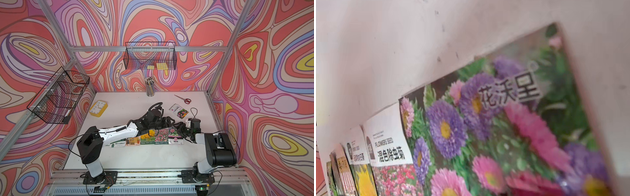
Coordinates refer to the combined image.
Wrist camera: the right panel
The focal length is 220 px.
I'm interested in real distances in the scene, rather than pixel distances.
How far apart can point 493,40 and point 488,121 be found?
1.31 inches

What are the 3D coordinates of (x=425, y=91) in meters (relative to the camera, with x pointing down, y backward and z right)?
(-0.004, -0.133, -0.030)

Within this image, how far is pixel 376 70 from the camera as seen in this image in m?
0.183

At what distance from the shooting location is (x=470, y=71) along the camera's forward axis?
0.104 m

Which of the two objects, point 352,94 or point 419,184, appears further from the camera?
point 352,94

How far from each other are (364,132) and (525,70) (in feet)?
0.717

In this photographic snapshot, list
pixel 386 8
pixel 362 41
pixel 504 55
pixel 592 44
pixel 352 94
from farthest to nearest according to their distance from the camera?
pixel 352 94 → pixel 362 41 → pixel 386 8 → pixel 504 55 → pixel 592 44

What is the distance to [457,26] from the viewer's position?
103 millimetres

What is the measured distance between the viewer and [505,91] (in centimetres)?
9.3

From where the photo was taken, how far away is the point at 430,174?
146 millimetres

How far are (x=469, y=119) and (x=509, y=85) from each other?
2.9 cm

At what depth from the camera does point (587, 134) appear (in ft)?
0.249

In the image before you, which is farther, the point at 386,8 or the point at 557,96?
the point at 386,8

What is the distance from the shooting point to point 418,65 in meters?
0.134

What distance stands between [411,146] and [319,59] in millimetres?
352

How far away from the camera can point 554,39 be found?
2.94 inches

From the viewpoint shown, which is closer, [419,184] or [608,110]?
[608,110]

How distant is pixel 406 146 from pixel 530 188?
102 millimetres

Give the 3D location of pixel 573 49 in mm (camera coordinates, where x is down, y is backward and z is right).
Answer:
(-14, -72, 28)

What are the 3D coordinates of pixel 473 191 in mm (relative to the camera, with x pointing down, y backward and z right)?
(44, -118, -1)

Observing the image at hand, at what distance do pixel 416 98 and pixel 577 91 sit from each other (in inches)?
3.81

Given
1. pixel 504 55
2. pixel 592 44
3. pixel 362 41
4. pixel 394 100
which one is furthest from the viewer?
pixel 362 41

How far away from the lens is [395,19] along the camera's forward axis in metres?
0.142
